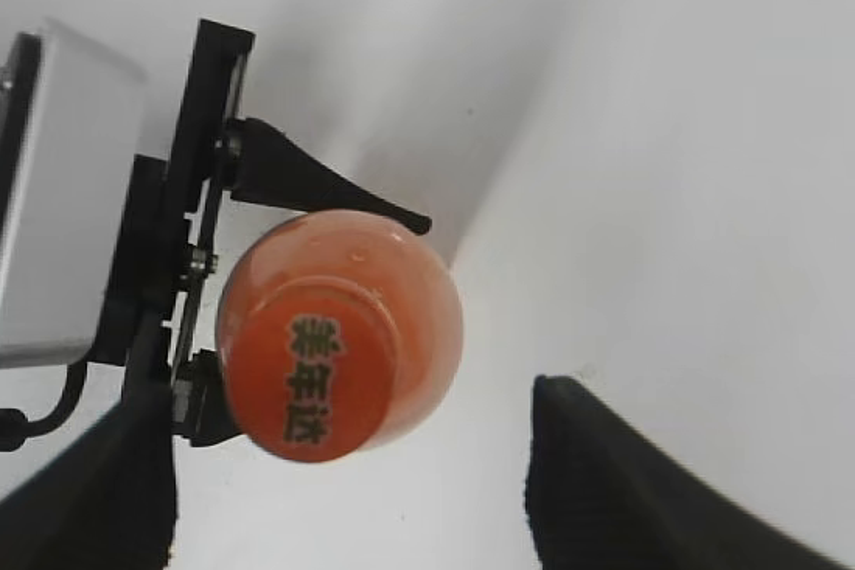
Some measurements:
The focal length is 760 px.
How far to go forward till I'm level with the cap at <314, 378>, in millimetres? Tell me briefly.
19 millimeters along the approach axis.
The cap at <314, 378>: lateral and vertical shift needed to align the TCP, in millimetres? Answer in a sentence.
The offset is 7 millimeters left and 0 millimeters up.
